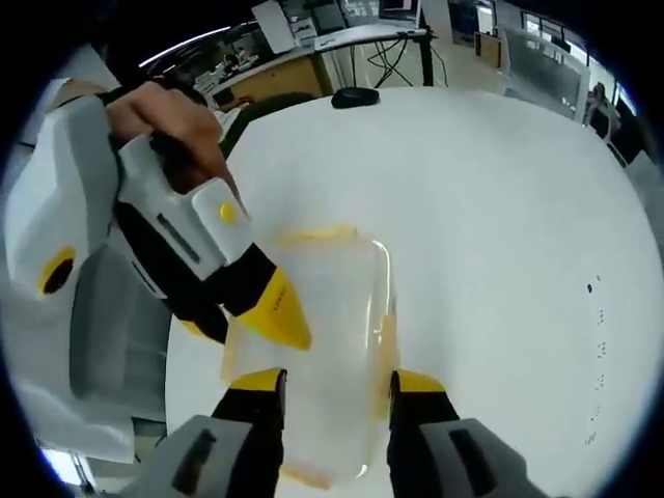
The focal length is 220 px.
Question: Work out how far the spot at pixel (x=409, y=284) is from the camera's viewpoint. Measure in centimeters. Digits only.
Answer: 20.2

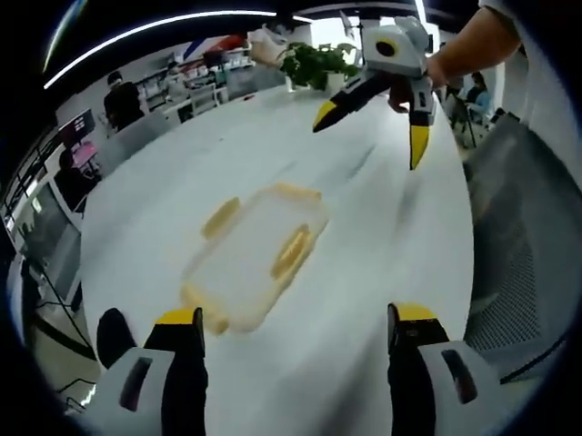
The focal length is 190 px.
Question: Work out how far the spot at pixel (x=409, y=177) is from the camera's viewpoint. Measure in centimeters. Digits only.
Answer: 27.3

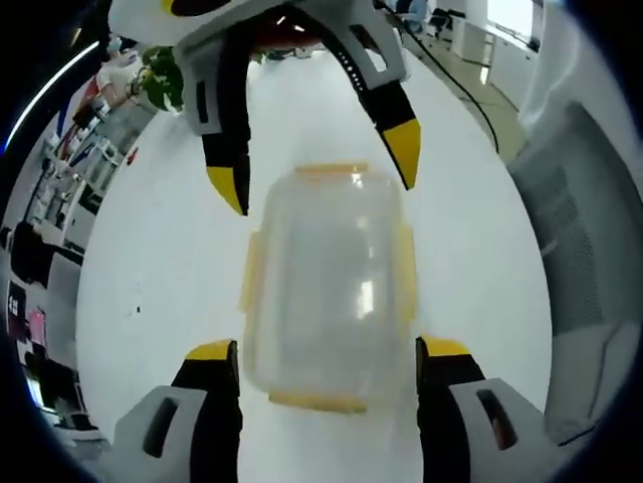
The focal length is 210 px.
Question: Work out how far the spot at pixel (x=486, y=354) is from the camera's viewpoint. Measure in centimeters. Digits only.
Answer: 14.6

